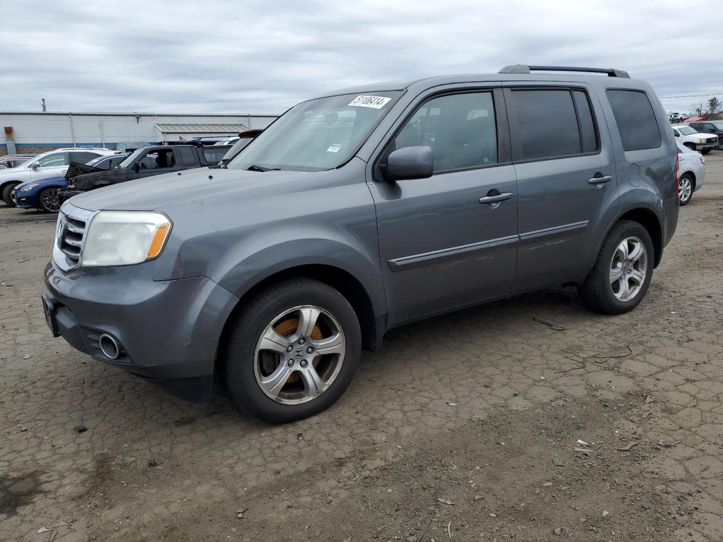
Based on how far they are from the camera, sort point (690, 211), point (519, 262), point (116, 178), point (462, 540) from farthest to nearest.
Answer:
point (116, 178), point (690, 211), point (519, 262), point (462, 540)

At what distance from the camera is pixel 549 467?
2854 millimetres

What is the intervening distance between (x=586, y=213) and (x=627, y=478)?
225 cm

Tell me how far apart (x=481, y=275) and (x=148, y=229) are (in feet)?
6.95

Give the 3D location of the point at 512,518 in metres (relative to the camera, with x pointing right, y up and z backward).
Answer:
(0.62, -1.02, -2.49)

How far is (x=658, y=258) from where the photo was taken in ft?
17.3

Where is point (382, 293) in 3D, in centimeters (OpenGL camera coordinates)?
(12, -13, -356)

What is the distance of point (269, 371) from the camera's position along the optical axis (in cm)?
331

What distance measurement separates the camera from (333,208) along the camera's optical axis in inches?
131

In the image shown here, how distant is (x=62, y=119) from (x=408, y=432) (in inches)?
1751

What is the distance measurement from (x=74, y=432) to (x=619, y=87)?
4.62m

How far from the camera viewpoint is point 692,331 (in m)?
4.60

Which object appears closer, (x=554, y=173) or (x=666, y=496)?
(x=666, y=496)

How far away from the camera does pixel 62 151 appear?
1767 centimetres

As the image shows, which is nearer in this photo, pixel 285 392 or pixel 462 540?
pixel 462 540

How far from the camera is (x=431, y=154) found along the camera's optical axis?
3.42 metres

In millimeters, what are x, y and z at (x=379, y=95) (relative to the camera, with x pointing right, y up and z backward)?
(115, 1138, -3920)

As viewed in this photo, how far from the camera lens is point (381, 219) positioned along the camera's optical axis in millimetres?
3482

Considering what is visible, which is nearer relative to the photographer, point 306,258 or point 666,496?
point 666,496

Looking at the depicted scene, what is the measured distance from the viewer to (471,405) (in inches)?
139

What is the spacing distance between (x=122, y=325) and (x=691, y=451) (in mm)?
2808

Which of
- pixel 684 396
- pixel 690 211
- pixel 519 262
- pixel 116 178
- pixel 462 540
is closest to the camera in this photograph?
pixel 462 540

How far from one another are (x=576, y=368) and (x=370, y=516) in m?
2.04
